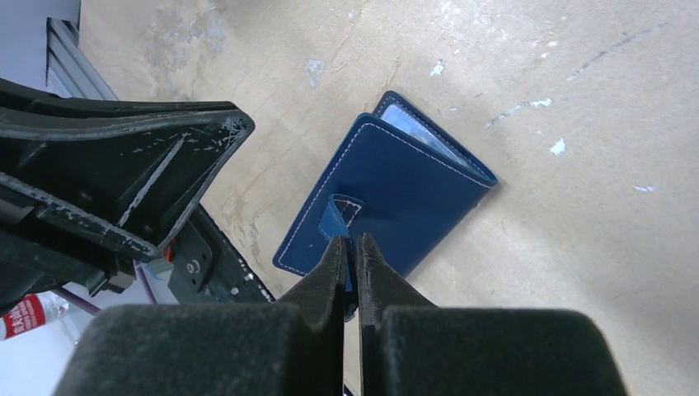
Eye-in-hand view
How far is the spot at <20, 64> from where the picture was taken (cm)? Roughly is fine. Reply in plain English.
46 centimetres or so.

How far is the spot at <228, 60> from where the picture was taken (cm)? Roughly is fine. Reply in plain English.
28 centimetres or so.

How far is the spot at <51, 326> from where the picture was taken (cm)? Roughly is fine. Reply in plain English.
72 centimetres or so.

